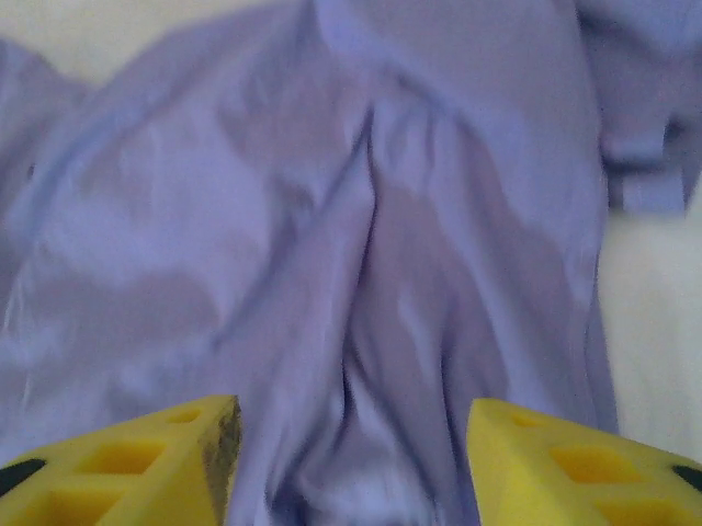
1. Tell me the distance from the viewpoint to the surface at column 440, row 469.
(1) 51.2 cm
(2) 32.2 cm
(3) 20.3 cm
(3)
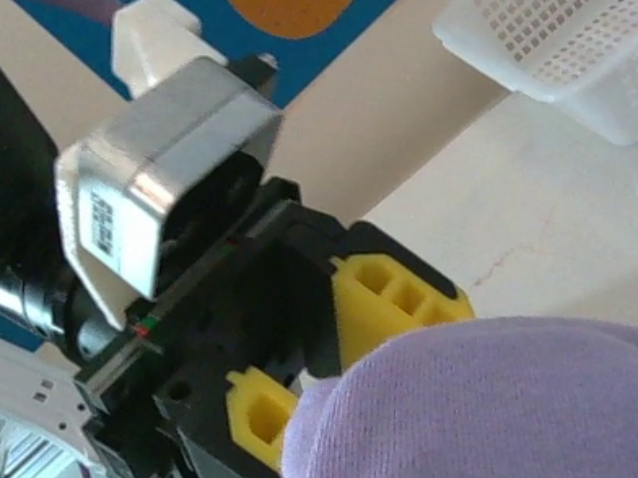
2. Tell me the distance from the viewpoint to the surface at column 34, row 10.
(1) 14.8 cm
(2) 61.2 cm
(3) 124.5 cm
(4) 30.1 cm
(2)
